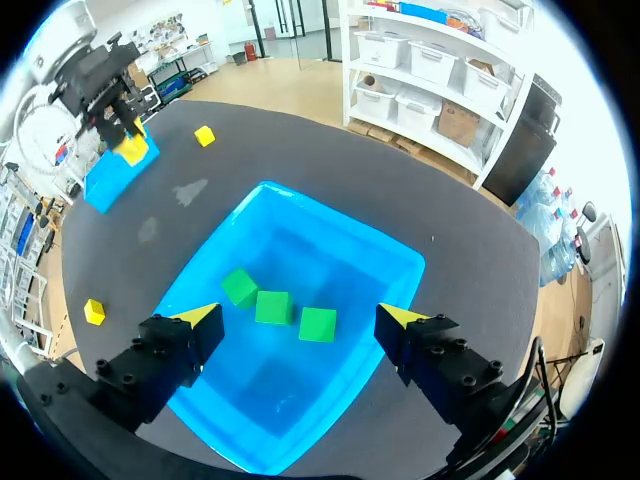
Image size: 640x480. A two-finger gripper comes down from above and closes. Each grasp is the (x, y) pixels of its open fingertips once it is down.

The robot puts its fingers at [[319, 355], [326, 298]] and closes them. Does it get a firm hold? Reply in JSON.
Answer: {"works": true}

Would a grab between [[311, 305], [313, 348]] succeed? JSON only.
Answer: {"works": true}

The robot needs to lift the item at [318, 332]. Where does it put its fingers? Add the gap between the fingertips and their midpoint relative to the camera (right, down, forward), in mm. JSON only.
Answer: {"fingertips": [[308, 348], [330, 304]], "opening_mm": 49, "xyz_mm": [12, 88, 187]}

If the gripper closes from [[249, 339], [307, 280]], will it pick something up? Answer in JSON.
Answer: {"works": true}

